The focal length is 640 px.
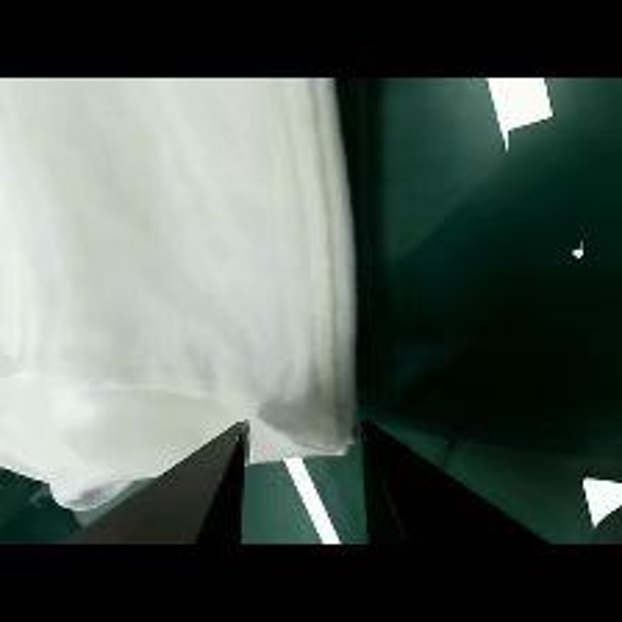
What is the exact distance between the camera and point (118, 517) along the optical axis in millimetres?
112

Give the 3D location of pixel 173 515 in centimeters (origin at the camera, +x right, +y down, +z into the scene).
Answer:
(-1.7, 3.0, 11.3)

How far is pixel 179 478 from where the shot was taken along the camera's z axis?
12.8 cm

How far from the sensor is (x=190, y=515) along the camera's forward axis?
0.11 meters

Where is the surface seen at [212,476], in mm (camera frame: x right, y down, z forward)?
(-12, 27, 131)

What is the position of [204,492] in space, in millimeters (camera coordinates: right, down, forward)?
(-13, 29, 123)

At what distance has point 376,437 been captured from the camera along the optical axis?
15.2 centimetres

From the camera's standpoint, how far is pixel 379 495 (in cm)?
14.1

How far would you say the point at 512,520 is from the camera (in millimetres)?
109

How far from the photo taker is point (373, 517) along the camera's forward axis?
0.15 m

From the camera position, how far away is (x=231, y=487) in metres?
0.14

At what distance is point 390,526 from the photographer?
0.433 feet
